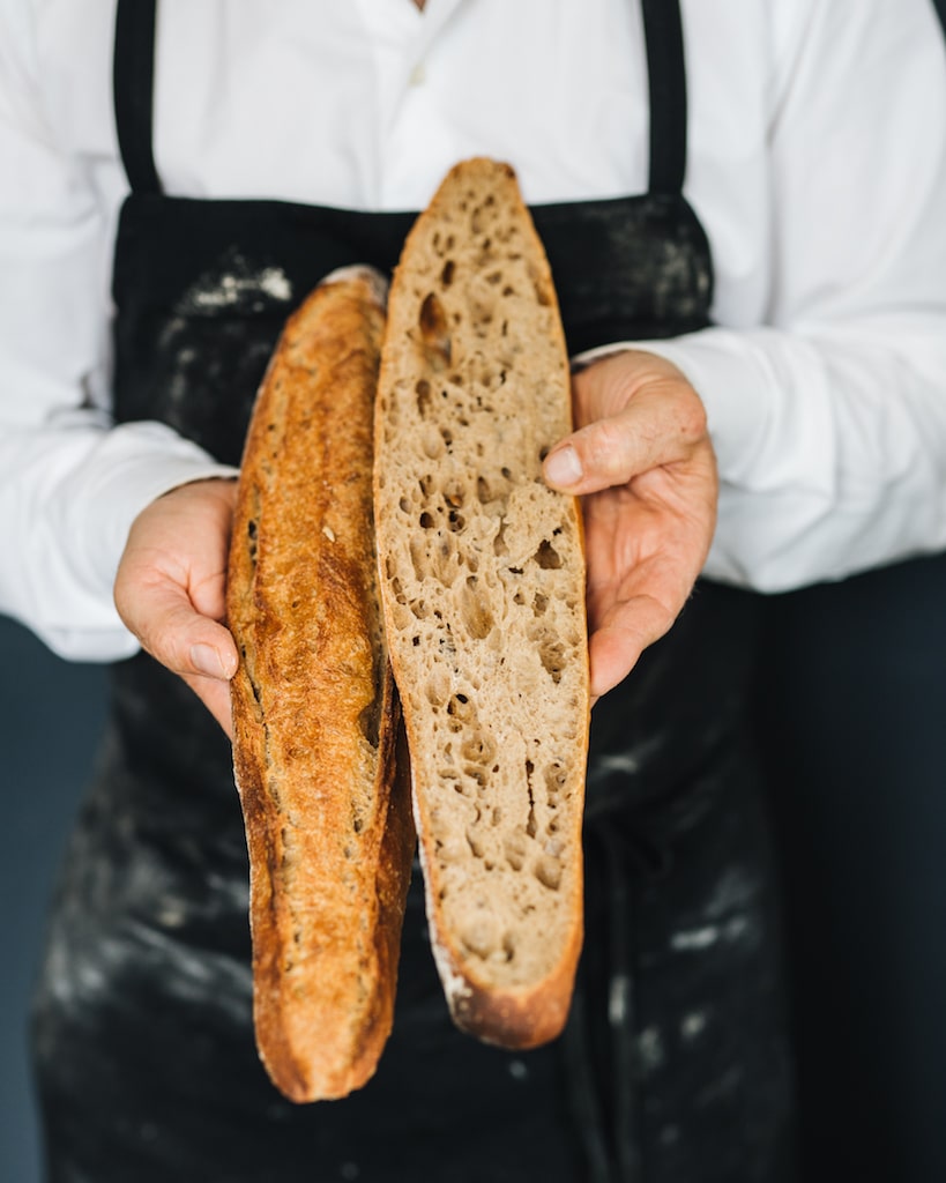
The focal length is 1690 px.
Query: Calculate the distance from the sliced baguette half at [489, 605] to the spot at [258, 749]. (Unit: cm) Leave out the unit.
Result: 10.8
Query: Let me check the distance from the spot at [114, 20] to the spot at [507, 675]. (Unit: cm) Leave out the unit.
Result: 34.0
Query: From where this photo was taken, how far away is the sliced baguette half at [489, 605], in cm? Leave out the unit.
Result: 67.8
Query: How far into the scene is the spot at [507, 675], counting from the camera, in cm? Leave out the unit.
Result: 66.5
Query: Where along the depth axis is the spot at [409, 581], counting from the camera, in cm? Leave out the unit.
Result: 67.0
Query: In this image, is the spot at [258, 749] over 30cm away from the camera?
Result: Yes.
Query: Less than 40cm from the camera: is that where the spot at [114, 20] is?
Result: No.
